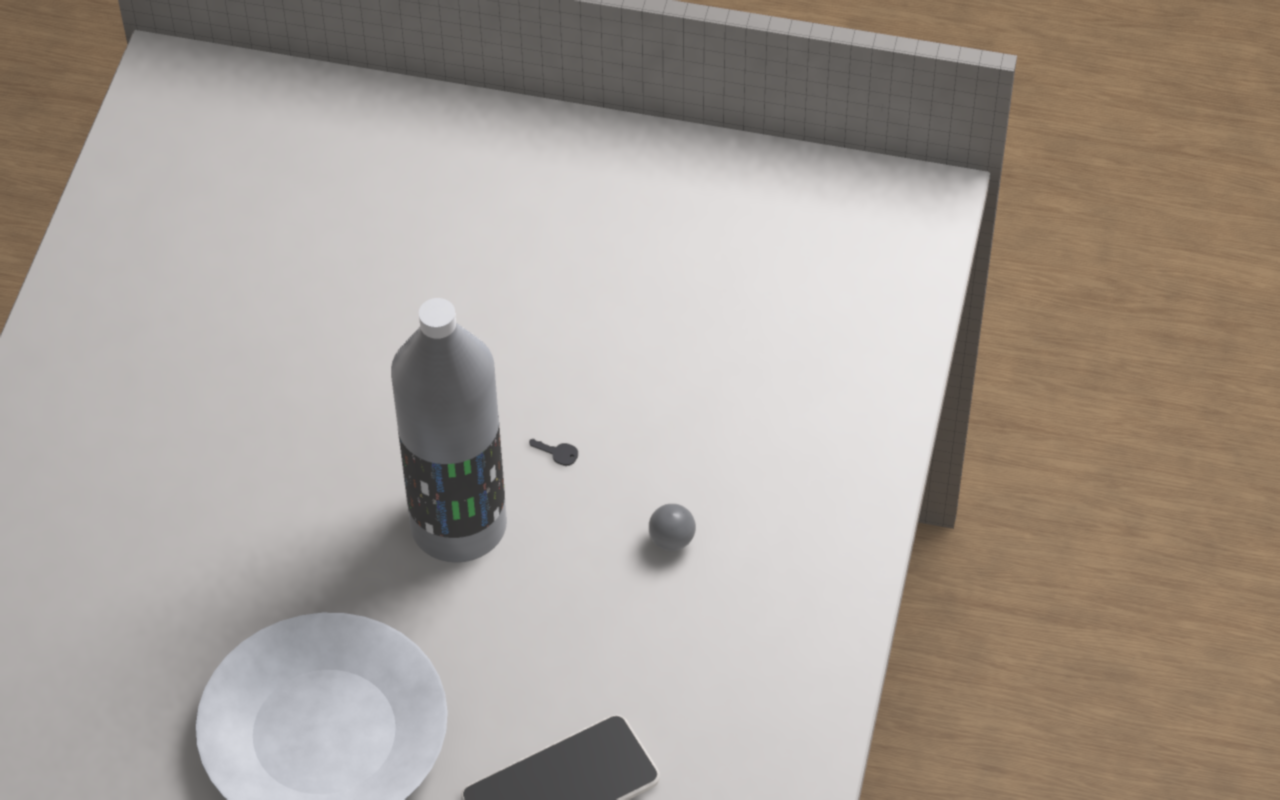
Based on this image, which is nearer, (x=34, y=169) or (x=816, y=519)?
(x=816, y=519)

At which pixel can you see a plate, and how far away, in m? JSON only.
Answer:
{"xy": [322, 713], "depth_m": 2.678}

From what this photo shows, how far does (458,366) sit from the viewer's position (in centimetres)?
257.2

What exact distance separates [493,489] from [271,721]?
10.97 inches

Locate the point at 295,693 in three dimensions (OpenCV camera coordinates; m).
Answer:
(-0.300, 0.256, 2.690)

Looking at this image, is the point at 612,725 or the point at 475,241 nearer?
the point at 612,725

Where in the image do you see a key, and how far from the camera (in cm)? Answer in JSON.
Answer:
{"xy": [558, 452], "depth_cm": 283.8}

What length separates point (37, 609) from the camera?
9.016ft

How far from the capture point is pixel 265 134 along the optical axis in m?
3.073

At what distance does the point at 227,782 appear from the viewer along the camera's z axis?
262.0 centimetres

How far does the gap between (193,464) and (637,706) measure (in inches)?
19.03

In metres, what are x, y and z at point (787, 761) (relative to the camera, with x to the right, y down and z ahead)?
(0.127, 0.310, 2.650)

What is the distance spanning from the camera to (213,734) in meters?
2.650

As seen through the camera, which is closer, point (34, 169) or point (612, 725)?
point (612, 725)

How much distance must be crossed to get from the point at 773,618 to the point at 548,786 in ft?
0.856

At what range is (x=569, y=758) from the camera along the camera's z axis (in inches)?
104.12

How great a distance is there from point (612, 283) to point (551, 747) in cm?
51.4

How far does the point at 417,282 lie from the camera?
116.58 inches

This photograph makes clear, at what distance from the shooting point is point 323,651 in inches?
106.62
